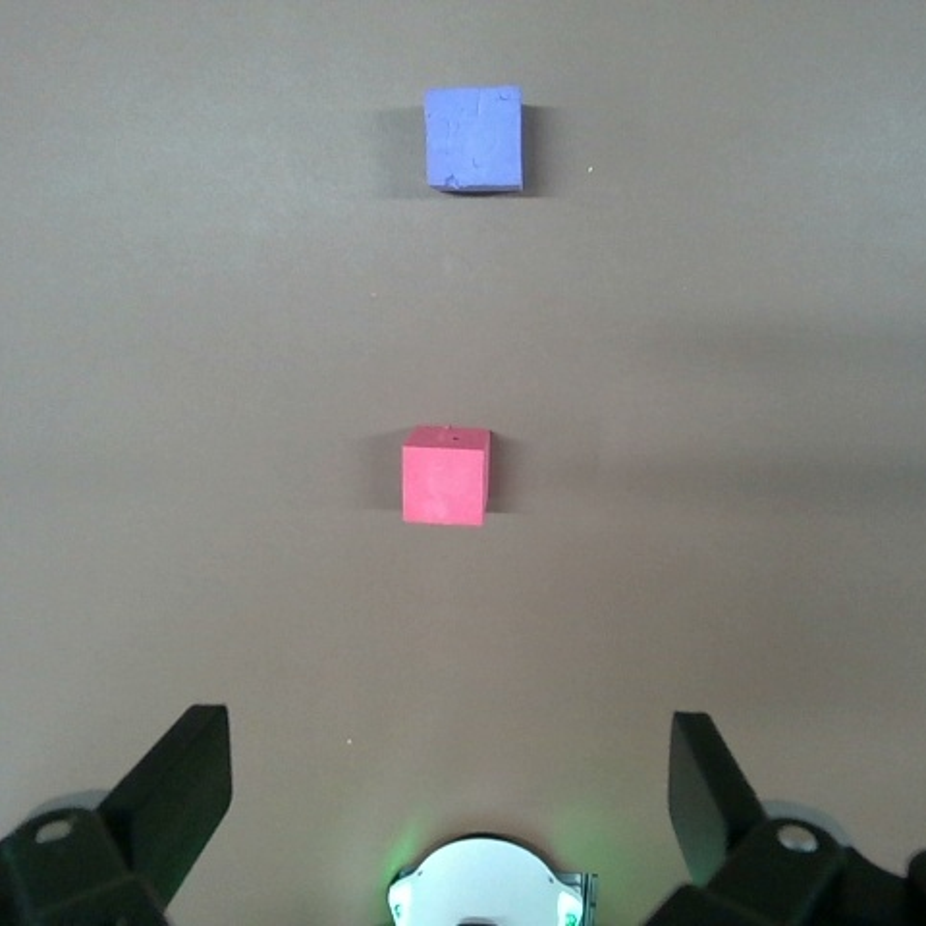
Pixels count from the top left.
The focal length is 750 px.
What camera-frame translation would place the pinkish-red block at 442,458 exactly where the purple block at 473,124 is (left/right, up/down, forward/back)? Use centimetres.
Right: 2.4 cm, then up: 21.2 cm, then back: 6.8 cm.
Is the pinkish-red block at 442,458 too wide relative to a 10 cm gripper opening? True or false?
False.
Is the purple block at 473,124 narrower than a width of 20 cm? True or false?
True.
